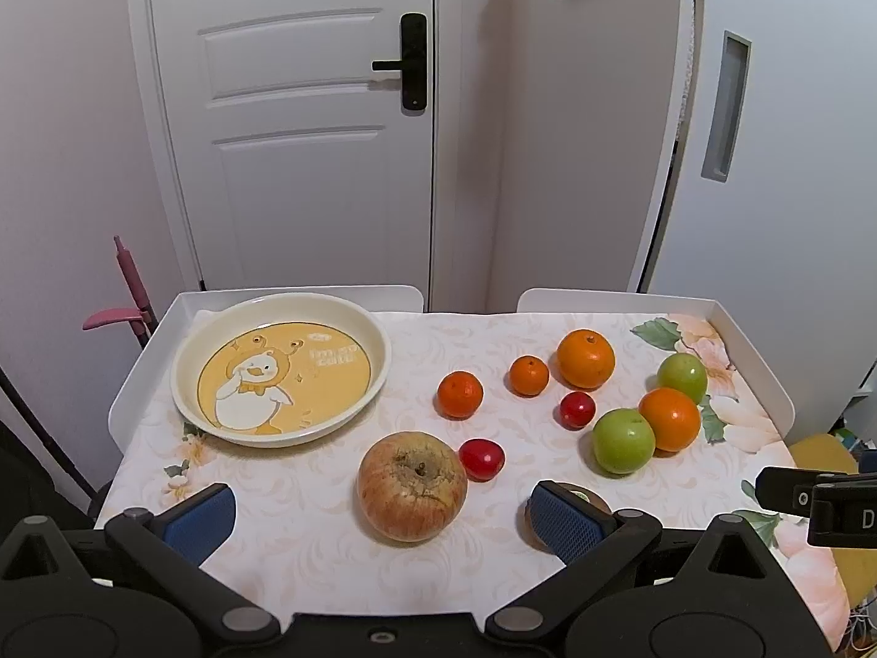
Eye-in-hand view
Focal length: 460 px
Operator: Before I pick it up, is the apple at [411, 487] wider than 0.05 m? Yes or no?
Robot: Yes
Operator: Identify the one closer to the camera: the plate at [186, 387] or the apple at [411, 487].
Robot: The apple
